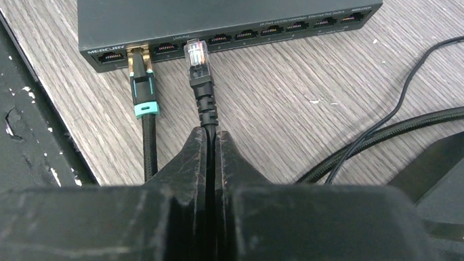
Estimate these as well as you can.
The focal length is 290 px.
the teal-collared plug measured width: 1.2 centimetres
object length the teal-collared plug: 3.1 centimetres
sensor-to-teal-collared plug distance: 14.6 centimetres
